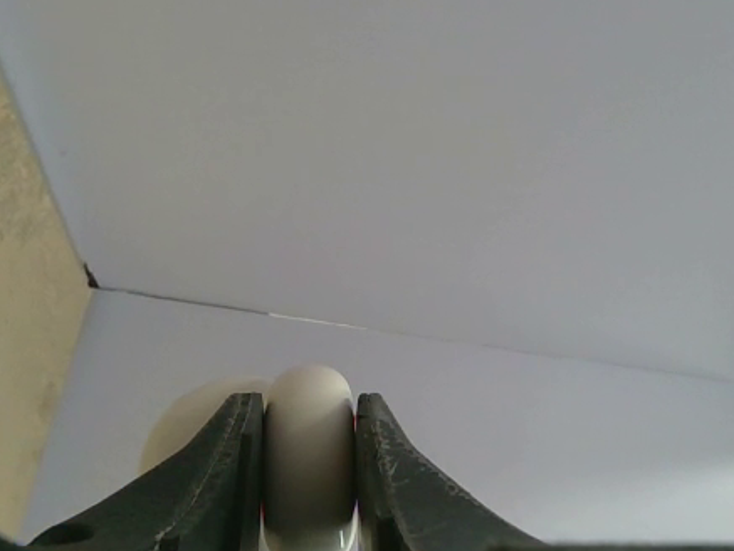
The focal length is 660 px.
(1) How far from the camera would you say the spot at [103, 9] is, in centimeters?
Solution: 46.3 centimeters
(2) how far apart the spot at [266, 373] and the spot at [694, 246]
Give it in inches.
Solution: 19.9 inches
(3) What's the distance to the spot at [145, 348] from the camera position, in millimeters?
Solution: 806 millimeters
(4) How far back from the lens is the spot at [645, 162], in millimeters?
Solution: 562 millimeters
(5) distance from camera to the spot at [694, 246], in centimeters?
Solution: 66.2 centimeters
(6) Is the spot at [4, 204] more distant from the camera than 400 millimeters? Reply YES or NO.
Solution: YES
